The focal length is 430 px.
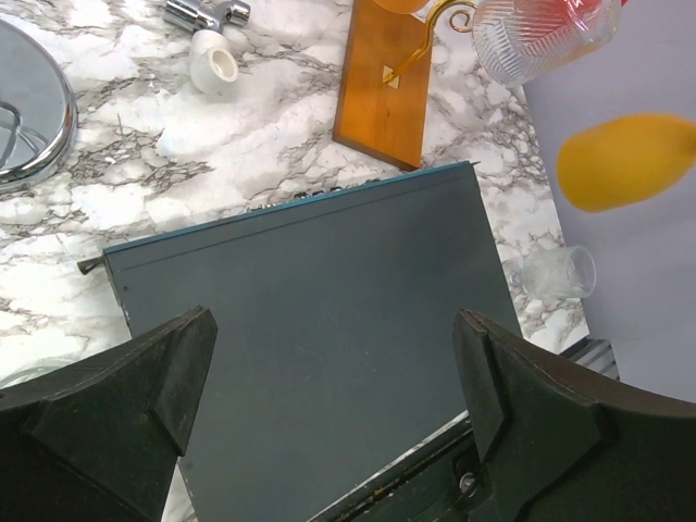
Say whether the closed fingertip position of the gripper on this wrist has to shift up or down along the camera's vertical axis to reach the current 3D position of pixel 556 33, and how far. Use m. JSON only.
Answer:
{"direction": "up", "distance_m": 0.167}

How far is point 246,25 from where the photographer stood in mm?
467

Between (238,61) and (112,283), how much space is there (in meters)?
0.27

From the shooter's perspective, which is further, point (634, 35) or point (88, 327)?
point (634, 35)

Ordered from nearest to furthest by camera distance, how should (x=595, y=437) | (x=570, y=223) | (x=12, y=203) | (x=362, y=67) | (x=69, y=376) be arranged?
(x=595, y=437), (x=69, y=376), (x=12, y=203), (x=362, y=67), (x=570, y=223)

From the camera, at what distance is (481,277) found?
548mm

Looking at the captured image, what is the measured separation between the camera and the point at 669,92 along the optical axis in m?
0.58

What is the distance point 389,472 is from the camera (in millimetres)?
495

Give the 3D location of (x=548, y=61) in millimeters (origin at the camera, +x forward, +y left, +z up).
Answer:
(288, -134, 140)

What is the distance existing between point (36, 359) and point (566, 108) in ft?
2.58

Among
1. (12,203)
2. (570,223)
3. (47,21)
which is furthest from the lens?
(570,223)

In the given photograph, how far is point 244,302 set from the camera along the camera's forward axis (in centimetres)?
38.7

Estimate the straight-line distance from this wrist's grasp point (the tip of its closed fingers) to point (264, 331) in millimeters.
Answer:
259

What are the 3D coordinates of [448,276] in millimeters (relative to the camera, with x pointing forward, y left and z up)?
(520, -118, -13)

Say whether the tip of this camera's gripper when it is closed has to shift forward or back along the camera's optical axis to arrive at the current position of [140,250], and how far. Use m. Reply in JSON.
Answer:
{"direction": "forward", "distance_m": 0.198}

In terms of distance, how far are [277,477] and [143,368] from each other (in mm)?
330

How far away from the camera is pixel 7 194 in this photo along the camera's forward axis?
0.34 metres

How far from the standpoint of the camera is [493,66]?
313 millimetres

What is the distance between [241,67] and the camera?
18.05 inches

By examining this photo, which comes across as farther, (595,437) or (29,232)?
(29,232)

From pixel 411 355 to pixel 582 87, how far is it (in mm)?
526

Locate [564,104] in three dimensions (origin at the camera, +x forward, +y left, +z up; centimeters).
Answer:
(70.2, -35.4, 26.8)

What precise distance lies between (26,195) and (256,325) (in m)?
0.22

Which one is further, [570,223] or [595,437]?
[570,223]

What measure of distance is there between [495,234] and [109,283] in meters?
0.51

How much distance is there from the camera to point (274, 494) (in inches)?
15.03

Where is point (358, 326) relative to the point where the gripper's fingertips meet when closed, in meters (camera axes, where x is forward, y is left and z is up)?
(0.297, -0.014, -0.044)
